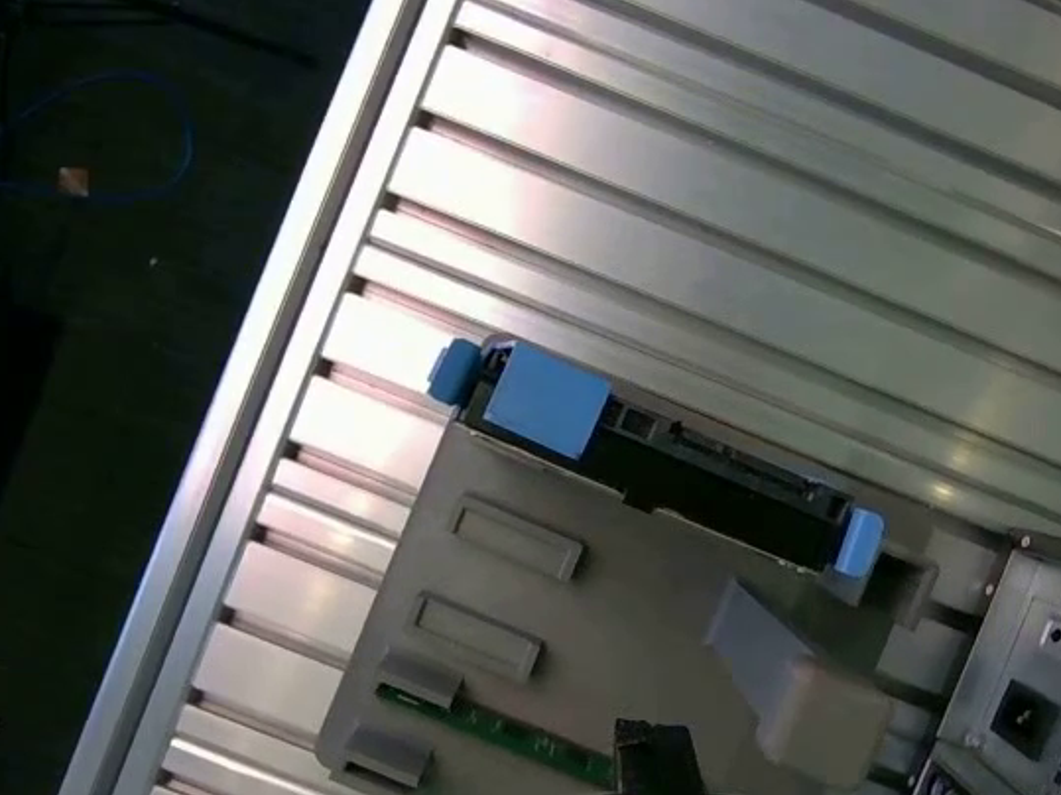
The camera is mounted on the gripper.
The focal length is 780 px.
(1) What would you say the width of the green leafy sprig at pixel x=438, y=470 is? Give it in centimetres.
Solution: I can't answer that: there isn't a green leafy sprig in the photo.
(2) Find a blue plastic bracket. Give the pixel, then the depth in centimetres.
Solution: x=548, y=400, 18.6 cm
